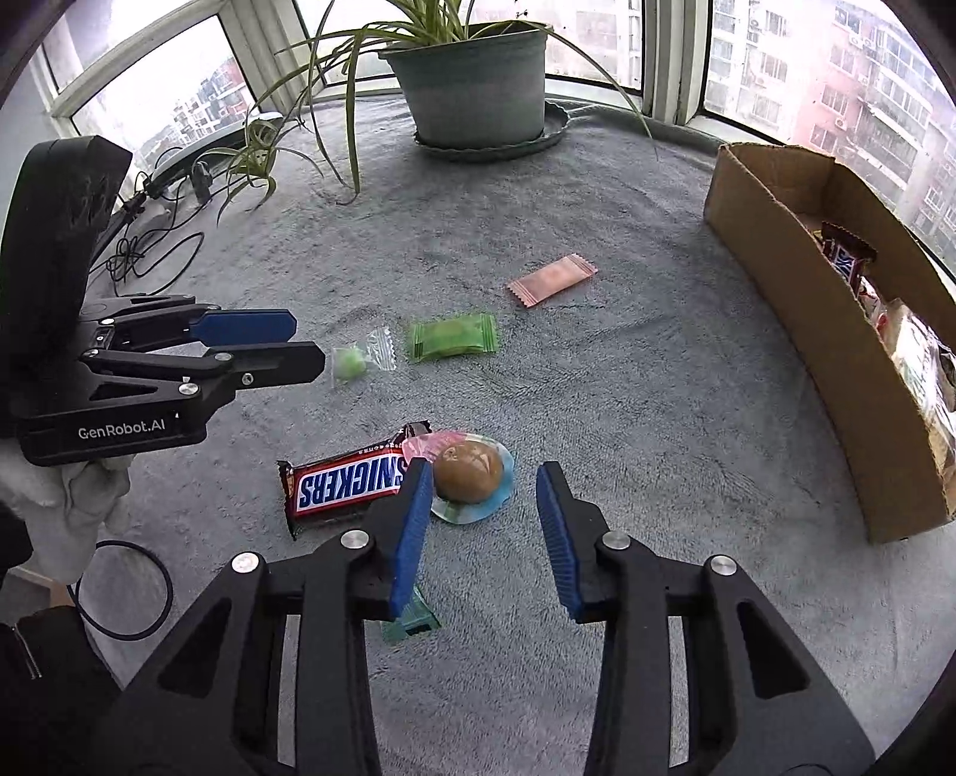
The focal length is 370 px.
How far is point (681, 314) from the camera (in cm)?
17.8
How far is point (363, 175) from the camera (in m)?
0.307
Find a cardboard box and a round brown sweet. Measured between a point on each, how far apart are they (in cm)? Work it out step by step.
Cardboard box: at (768, 195), depth ≈ 13.4 cm
Round brown sweet: at (469, 470), depth ≈ 14.3 cm
Gap across the image ≈ 20.9 cm
Depth gap = 14.3 - 13.4 = 0.9 cm
Total distance = √(gap across the image² + depth gap²) = √(20.9² + 0.9²) = 20.9 cm
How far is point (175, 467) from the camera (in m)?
0.180
